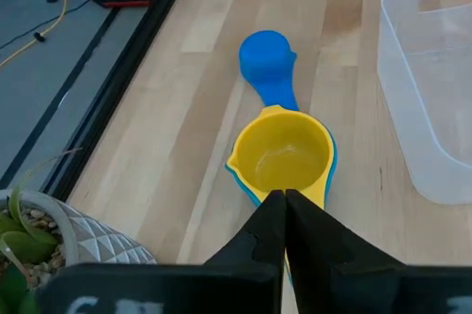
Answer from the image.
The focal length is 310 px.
Query: Suppose a detector swapped the horizontal pixel positions of the yellow cup at (283, 158) and the green plant at (5, 300), with x growing rightward. Would the x-value it gives the yellow cup at (283, 158) be too large or too small?
Result: too small
Query: Would it be accurate to say the green plant at (5, 300) is farther from the camera than the yellow cup at (283, 158)?
Result: no
Query: After a 180-degree roll of the camera about its lens axis, is the yellow cup at (283, 158) pictured to the right or left of the green plant at (5, 300)?
Result: left
Query: If the camera may only move in a straight line, which of the yellow cup at (283, 158) or the green plant at (5, 300) is the longer trip to bump?
Result: the yellow cup
